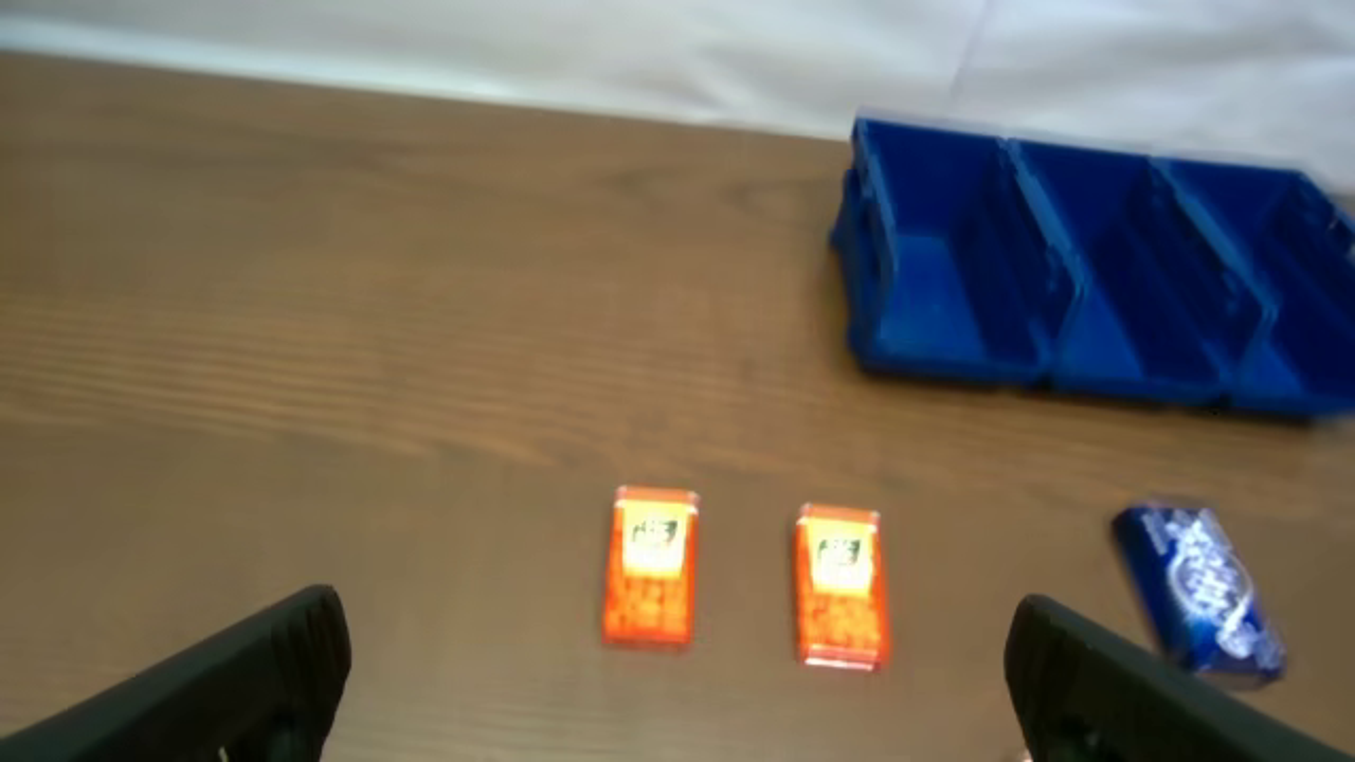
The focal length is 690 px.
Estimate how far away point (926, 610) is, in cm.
30.2
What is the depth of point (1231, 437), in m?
0.391
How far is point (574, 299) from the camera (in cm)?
41.4
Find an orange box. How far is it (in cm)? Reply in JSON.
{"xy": [651, 559], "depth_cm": 29.0}
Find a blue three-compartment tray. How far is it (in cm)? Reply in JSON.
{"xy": [1070, 267], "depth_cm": 34.4}
